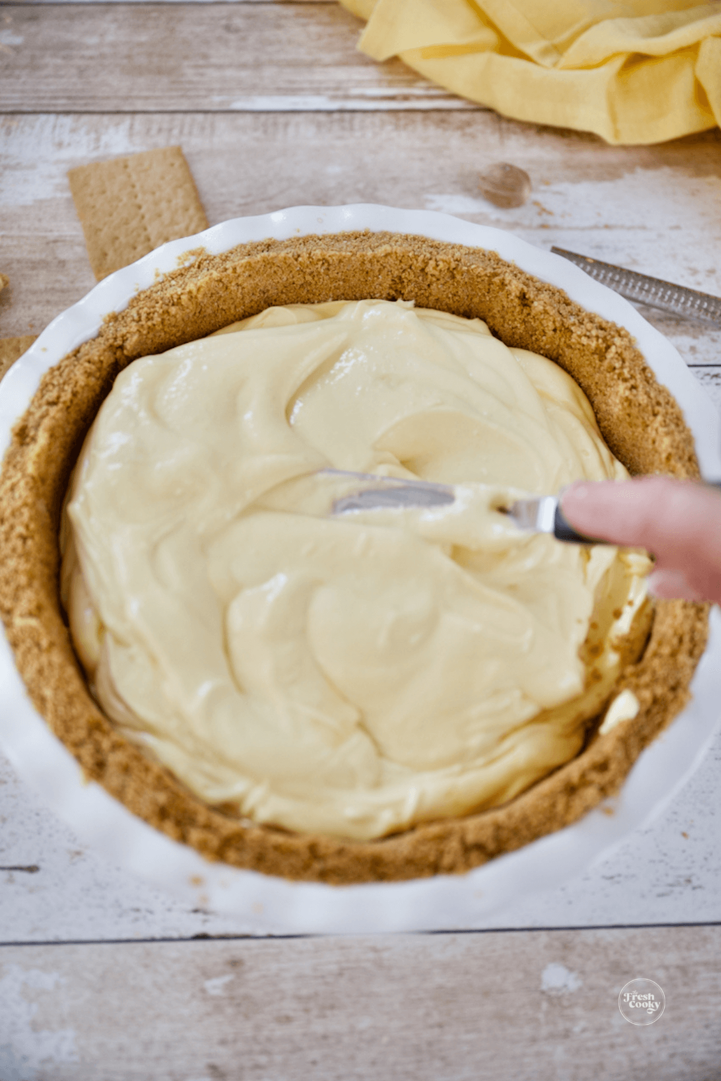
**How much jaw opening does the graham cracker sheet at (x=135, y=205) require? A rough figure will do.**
About 58 mm.

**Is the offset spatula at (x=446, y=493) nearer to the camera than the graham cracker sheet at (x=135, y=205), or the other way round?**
The closer one is the offset spatula.

